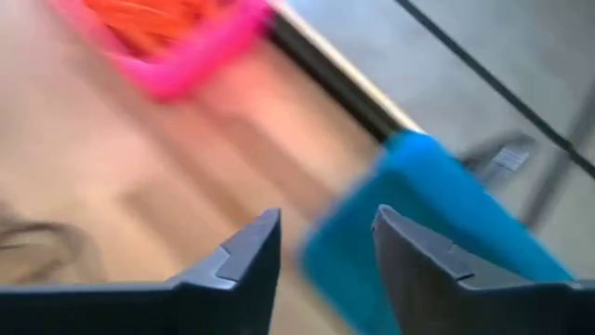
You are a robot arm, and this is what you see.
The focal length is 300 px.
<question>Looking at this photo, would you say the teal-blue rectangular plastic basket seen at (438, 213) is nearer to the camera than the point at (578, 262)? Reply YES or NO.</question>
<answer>YES.</answer>
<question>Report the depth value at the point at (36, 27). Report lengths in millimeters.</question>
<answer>Somewhere near 237 millimeters.</answer>
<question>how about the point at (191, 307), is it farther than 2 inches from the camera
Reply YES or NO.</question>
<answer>NO.</answer>
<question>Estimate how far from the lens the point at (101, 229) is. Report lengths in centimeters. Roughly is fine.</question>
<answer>20 centimeters, roughly.</answer>
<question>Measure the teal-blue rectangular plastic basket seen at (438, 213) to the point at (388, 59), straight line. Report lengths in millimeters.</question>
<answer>The distance is about 1351 millimeters.</answer>
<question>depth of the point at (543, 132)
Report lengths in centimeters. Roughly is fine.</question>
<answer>Around 151 centimeters.</answer>
